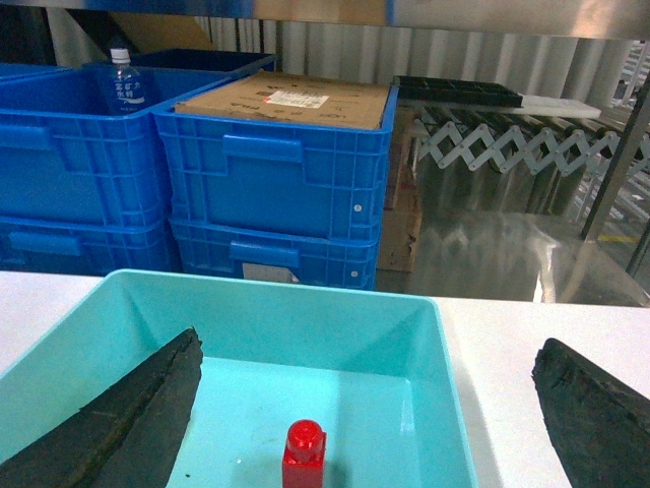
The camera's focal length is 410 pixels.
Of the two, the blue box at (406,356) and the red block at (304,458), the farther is the blue box.
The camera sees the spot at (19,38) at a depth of 44.2 in.
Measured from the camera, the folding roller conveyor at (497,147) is 55.9 in away.
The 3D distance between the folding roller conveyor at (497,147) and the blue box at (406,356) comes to 48.2 in.
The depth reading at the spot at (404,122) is 38.3 in.
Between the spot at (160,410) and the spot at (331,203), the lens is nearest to the spot at (160,410).
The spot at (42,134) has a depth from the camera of 20.0 in.
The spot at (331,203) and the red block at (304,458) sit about 13.5 in from each other.
